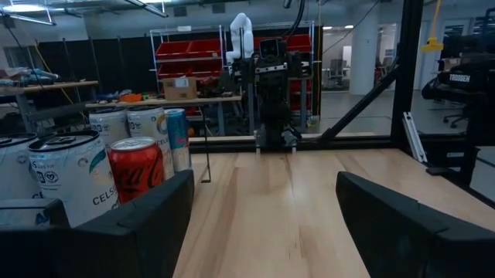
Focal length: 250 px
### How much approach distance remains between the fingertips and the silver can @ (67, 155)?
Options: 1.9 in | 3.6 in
3.6 in

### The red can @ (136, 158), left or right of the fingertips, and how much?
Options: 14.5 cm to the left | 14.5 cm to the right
14.5 cm to the left

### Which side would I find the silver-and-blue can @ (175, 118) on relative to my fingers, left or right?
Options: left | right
left

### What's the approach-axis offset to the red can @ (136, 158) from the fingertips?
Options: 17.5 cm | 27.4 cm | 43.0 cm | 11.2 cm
17.5 cm

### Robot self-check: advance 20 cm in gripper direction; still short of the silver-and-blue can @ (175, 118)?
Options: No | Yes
Yes

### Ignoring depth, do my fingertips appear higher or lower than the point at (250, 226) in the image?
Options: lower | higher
higher

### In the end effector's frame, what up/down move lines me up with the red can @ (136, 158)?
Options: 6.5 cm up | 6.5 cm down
6.5 cm down

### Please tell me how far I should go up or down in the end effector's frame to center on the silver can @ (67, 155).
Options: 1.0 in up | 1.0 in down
1.0 in down

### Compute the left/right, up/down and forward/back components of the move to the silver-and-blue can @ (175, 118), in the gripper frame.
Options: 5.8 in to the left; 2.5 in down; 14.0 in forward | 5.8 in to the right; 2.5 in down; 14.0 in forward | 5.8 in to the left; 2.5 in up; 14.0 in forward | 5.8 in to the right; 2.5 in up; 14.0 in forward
5.8 in to the left; 2.5 in down; 14.0 in forward

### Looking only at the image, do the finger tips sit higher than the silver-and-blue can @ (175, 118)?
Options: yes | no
no

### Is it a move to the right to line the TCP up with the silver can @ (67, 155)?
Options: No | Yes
No

